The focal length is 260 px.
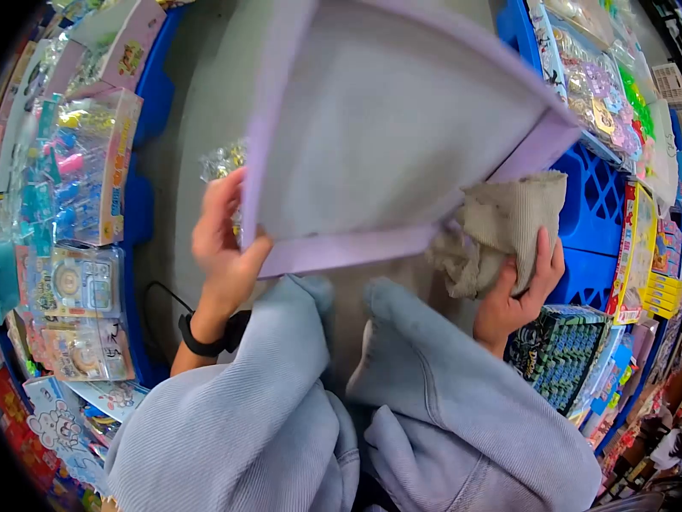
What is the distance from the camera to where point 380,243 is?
35.2 centimetres

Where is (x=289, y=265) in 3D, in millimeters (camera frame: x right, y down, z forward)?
(-58, 10, 294)

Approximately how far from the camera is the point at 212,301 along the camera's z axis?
22.8cm

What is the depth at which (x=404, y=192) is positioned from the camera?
11.29 inches

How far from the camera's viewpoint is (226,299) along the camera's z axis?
22.7 centimetres

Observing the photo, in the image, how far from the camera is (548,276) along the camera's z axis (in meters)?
0.178

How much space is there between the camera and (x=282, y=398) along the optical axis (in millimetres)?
122

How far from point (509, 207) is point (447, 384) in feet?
0.539

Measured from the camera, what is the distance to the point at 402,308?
0.284 meters

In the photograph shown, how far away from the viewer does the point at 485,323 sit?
0.225 meters

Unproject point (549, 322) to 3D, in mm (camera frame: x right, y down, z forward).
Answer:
(279, 93, 263)

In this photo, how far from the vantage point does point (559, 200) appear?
16.3 cm

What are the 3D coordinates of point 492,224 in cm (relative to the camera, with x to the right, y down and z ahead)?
(13.9, -2.9, 21.3)
